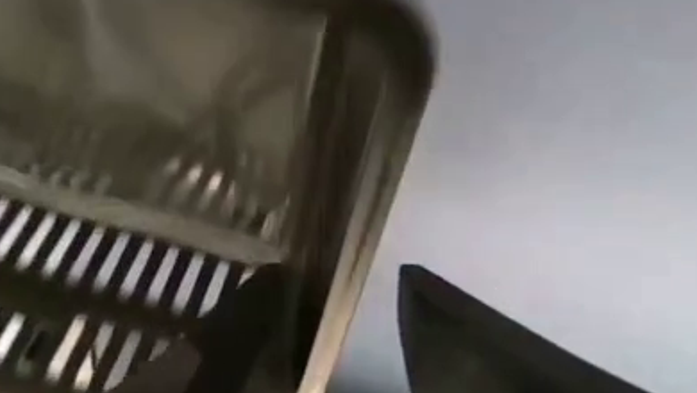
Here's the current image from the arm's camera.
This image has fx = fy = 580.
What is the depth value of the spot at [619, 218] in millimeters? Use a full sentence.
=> Along the camera's viewing axis, the spot at [619, 218] is 131mm out.
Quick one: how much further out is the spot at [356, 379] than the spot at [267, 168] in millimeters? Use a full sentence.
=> Taking the spot at [267, 168] as the reference, the spot at [356, 379] is farther away by 53mm.
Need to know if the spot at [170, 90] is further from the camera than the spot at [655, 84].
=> yes
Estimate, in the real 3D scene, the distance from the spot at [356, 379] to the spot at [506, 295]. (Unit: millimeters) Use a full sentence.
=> As the crow flies, the spot at [356, 379] to the spot at [506, 295] is 65mm.
